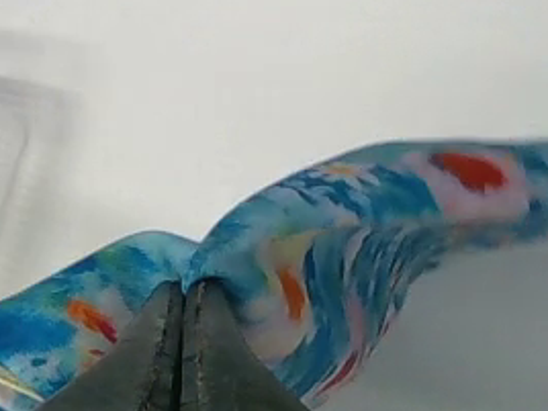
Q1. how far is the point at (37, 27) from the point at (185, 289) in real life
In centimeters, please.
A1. 68

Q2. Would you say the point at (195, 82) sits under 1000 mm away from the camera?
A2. yes

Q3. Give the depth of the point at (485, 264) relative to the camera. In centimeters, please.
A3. 49

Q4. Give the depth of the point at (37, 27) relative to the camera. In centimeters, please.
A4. 76

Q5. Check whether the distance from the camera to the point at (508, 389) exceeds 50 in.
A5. no

